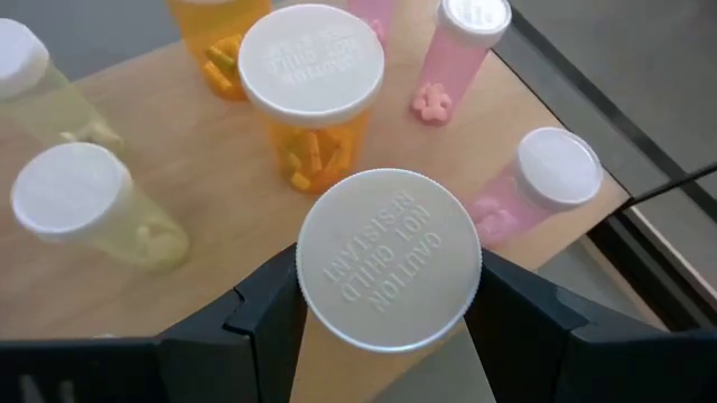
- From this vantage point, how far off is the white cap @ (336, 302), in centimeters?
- 8.6 centimeters
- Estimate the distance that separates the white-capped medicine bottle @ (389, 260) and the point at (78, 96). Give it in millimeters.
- 137 millimeters
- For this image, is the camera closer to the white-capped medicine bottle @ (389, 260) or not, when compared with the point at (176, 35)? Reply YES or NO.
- YES
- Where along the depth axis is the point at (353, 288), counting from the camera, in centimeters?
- 8.8 centimeters
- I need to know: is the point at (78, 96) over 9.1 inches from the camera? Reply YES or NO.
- NO
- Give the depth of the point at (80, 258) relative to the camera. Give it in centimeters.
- 14.6 centimeters
